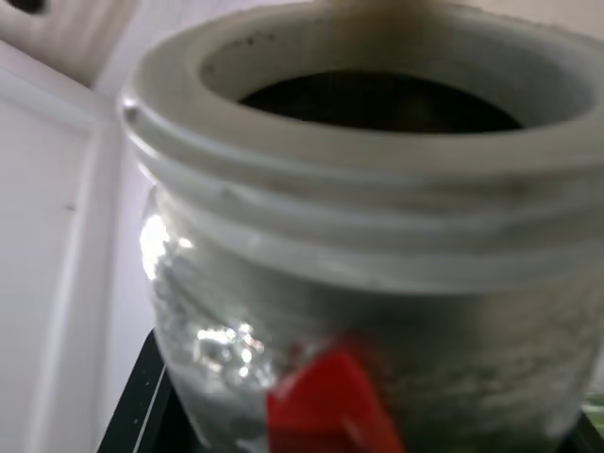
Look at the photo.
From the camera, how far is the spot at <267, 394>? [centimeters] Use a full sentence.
From the viewpoint of this photo, the spot at <267, 394> is 6.2 cm away.
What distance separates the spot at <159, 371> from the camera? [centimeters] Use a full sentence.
Seen from the camera, the spot at <159, 371> lies at a depth of 6.7 cm.
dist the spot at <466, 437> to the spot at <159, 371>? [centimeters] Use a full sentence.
The segment joining the spot at <466, 437> and the spot at <159, 371> has a length of 5.5 cm.
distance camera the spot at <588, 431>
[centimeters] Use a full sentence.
The spot at <588, 431> is at a depth of 7.1 cm.
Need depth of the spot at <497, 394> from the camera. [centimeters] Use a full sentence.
The z-distance from the camera to the spot at <497, 394> is 7.1 cm.
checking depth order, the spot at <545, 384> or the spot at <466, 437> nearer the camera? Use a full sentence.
Of the spot at <466, 437> and the spot at <545, 384>, the one nearer the lens is the spot at <466, 437>.
